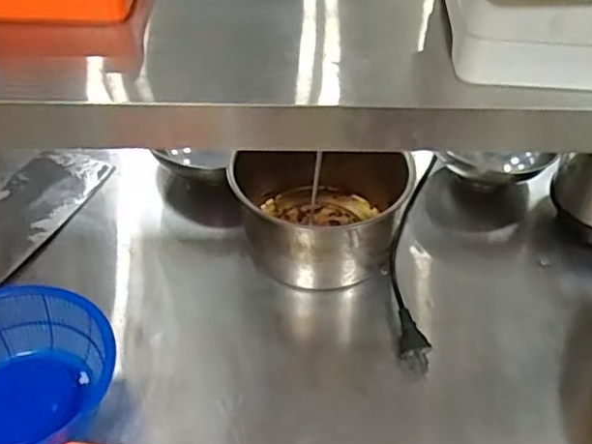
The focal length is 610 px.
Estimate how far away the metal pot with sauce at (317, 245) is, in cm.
69.7
